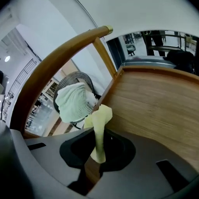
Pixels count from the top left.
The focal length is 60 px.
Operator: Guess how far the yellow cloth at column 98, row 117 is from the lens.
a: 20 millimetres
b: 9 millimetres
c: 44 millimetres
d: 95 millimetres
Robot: d: 95 millimetres
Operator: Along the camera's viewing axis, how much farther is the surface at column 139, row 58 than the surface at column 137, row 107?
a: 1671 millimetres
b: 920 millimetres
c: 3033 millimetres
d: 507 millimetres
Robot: d: 507 millimetres
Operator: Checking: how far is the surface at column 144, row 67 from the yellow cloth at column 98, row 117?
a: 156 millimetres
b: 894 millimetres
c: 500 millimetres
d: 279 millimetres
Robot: a: 156 millimetres
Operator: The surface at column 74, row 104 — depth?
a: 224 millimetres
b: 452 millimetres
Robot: b: 452 millimetres
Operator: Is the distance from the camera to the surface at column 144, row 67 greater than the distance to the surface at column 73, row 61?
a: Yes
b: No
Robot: b: No
